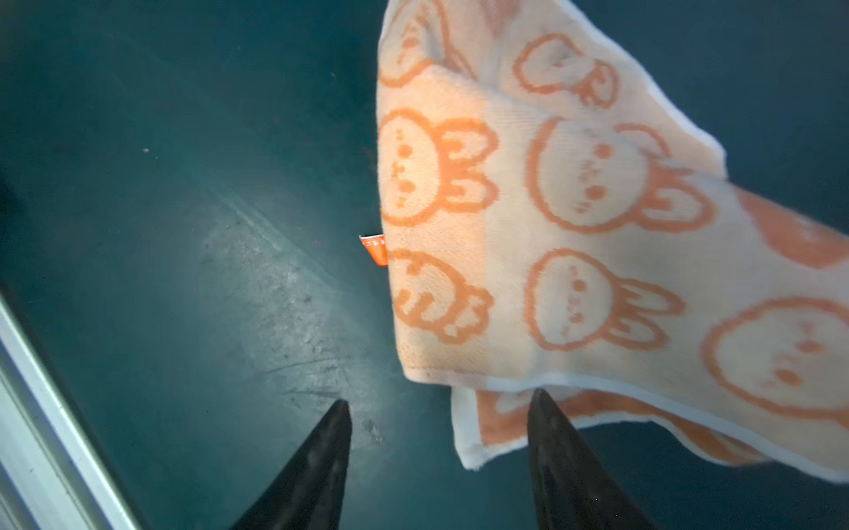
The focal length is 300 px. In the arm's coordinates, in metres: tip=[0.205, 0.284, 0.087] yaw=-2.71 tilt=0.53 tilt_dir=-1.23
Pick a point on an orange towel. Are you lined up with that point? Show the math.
Orange towel: pixel (590, 271)
Spot straight below the gripper: (416, 375)
Error right in the picture ≈ 0.075 m
Error up in the picture ≈ 0.044 m
Picture right, in the arm's axes = (cos(yaw), sin(yaw)) = (cos(-2.71), sin(-2.71)) = (-0.908, -0.418)
Picture up, in the arm's axes = (-sin(yaw), cos(yaw)) = (0.418, -0.908)
Move = error right · picture right + error up · picture up = 0.075 · (-0.908, -0.418) + 0.044 · (0.418, -0.908) = (-0.050, -0.071) m
Goal = tip + move = (0.205, 0.284) + (-0.050, -0.071) = (0.155, 0.213) m
Length of the move = √((-0.050)² + (-0.071)²) = 0.087 m
Lined up (within 0.02 m)? 0.087 ≥ 0.02, so no
